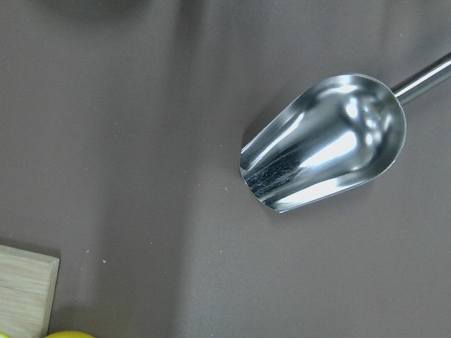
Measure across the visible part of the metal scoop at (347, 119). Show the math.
Real size: about 9.6 cm
Opposite edges: (333, 77), (369, 180)
Apparent size = sqrt((369 - 333)^2 + (180 - 77)^2) = 109 px
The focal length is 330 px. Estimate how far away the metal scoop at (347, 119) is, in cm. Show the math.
Depth = focal length * real size / apparent size = 330 * 9.6 / 109 = 29.1 cm
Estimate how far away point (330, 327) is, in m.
0.325
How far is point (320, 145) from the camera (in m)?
0.296
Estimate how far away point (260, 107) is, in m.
0.316
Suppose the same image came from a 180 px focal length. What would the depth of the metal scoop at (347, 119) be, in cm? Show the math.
Depth = focal length * real size / apparent size = 180 * 9.6 / 109 = 15.9 cm
